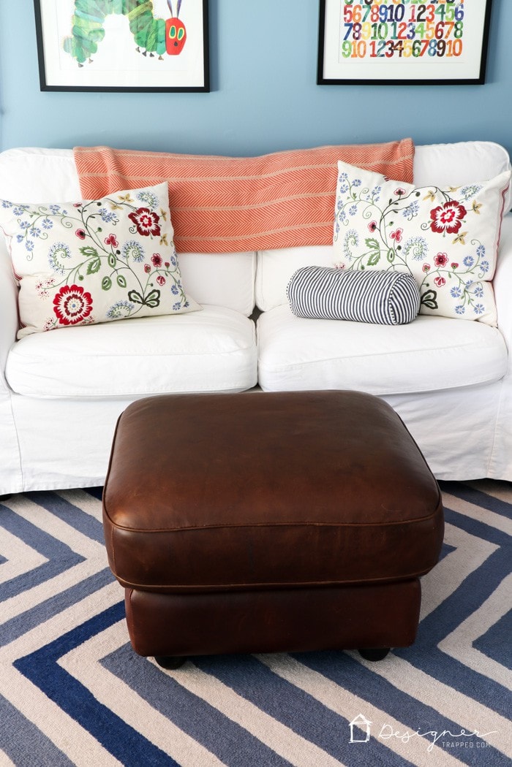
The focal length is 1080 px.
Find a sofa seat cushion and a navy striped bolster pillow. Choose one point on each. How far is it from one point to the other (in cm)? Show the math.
Sofa seat cushion: pixel (138, 356), depth ~ 281.8 cm
Navy striped bolster pillow: pixel (354, 295), depth ~ 297.9 cm
Offset across the image ~ 60.1 cm
Depth offset = 297.9 - 281.8 = 16.1 cm
Total distance = sqrt(offset across the image**2 + depth offset**2) = sqrt(60.1**2 + 16.1**2) = 62.2 cm
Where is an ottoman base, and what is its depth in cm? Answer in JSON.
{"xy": [273, 619], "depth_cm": 223.4}
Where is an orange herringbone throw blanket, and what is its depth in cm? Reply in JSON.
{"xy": [243, 192], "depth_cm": 333.0}
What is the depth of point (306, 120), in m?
3.601
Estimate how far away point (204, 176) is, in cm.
331.2
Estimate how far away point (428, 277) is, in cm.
305.2
